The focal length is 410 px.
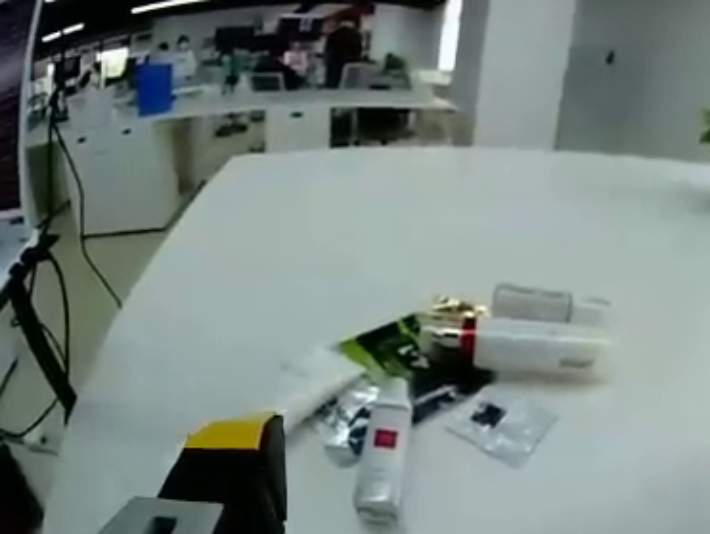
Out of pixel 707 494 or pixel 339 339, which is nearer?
pixel 707 494

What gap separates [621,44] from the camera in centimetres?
234.1

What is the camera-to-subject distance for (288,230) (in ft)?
2.060

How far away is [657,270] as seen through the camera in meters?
0.462

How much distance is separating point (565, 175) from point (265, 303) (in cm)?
82.4

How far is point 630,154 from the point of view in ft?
8.087

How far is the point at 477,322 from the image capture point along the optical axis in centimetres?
33.9

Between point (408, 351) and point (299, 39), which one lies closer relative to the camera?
point (408, 351)

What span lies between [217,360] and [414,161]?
781mm

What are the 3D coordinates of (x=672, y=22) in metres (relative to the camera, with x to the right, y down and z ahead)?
(2.057, -1.770, 1.791)

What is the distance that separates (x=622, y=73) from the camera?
238.3cm

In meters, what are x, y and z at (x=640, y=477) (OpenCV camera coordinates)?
(0.188, 0.160, 0.210)

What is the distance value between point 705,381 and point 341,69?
13.188 ft

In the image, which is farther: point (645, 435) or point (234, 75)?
point (234, 75)

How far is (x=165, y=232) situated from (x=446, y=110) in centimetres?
199.1

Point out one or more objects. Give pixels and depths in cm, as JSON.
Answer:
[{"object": "small flat sachet", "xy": [502, 425], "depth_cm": 28.0}, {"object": "white worktop", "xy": [609, 234], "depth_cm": 57.9}]

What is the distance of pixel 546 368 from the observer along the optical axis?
12.29 inches

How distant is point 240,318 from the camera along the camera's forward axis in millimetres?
431
